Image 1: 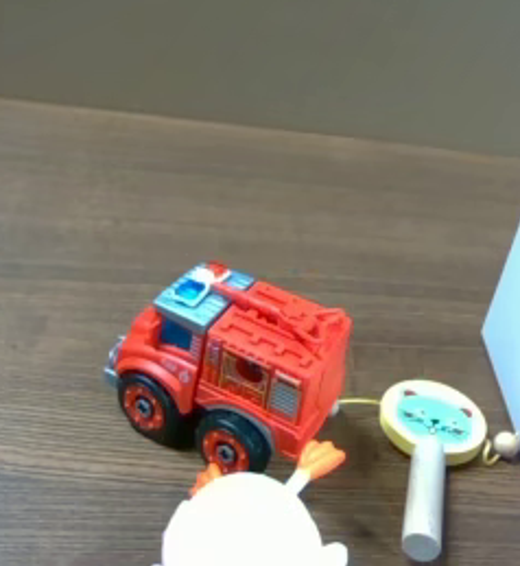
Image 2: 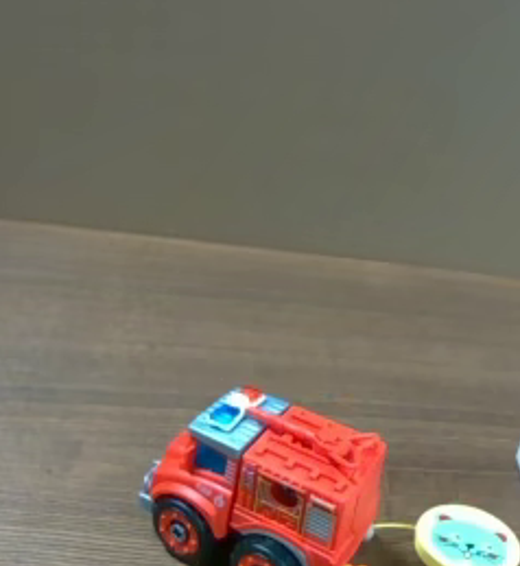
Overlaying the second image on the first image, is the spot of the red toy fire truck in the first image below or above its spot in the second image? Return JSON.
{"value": "above"}

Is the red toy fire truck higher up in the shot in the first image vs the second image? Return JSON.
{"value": "yes"}

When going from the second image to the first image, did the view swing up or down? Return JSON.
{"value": "down"}

